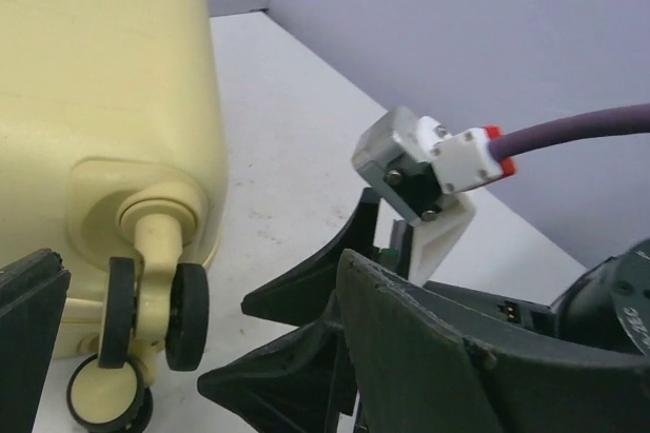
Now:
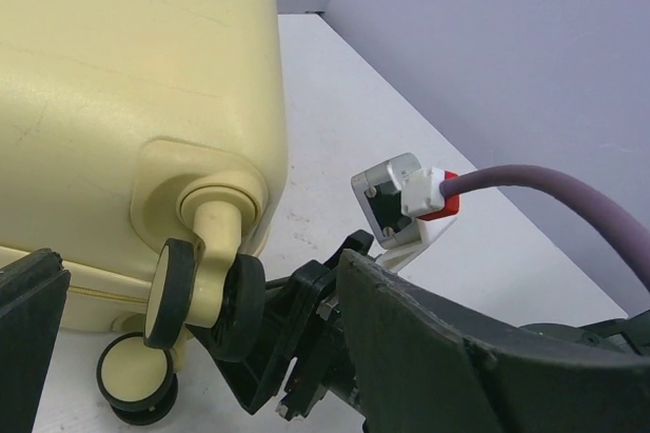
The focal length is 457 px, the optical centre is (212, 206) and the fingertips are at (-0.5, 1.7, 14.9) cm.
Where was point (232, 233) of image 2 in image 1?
[172, 244]
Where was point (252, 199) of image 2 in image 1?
[189, 208]
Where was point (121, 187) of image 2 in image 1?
[56, 211]
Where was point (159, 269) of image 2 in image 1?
[106, 287]
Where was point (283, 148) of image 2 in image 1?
[220, 153]
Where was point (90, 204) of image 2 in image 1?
[28, 233]
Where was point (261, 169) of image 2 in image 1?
[196, 177]
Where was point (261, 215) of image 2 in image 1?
[204, 222]
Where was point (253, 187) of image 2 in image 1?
[189, 195]
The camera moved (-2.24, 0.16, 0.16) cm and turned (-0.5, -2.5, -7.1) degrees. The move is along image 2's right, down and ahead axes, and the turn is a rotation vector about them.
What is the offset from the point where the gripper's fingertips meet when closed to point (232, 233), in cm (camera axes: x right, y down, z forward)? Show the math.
Match in image 1: (172, 244)
Lens distortion: small
With the camera's turn undone = (172, 244) rotated by (0.5, 2.5, 7.1) degrees = (188, 236)
Disparity in x = 188 − 232 = -44 px
Pixels from centre = 188 − 212 = -24 px
Depth = (focal length × move right − pixels from centre × move ahead) ÷ disparity = (457 × (-2.24) − (-24) × 0.16) ÷ (-44) = (-1023.68 − (-3.84)) ÷ (-44) = -1019.84 ÷ (-44) = 23.2 cm
Right of the camera = (x − centre x) × depth ÷ focal length = (232 − 212) × 23.2 ÷ 457 = 1.0 cm
Down from the camera = (y − centre y) × depth ÷ focal length = (233 − 206) × 23.2 ÷ 457 = 1.4 cm
From the fingertips = (right, down, depth) − fingertips = (1.0, 1.4, 23.2) − (-0.5, 1.7, 14.9) = (1.5, -0.3, 8.3) cm
Between the fingers? no
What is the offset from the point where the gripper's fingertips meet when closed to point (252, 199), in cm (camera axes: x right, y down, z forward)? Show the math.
Match in image 1: (189, 208)
Lens distortion: small
With the camera's turn undone = (189, 208) rotated by (0.5, 2.5, 7.1) degrees = (209, 202)
Disparity in x = 209 − 252 = -43 px
Pixels from centre = 209 − 212 = -3 px
Depth = (focal length × move right − pixels from centre × move ahead) ÷ disparity = (457 × (-2.24) − (-3) × 0.16) ÷ (-43) = (-1023.68 − (-0.48)) ÷ (-43) = -1023.2 ÷ (-43) = 23.8 cm
Right of the camera = (x − centre x) × depth ÷ focal length = (252 − 212) × 23.8 ÷ 457 = 2.1 cm
Down from the camera = (y − centre y) × depth ÷ focal length = (199 − 206) × 23.8 ÷ 457 = -0.4 cm
From the fingertips = (right, down, depth) − fingertips = (2.1, -0.4, 23.8) − (-0.5, 1.7, 14.9) = (2.6, -2.1, 8.9) cm
Between the fingers? no
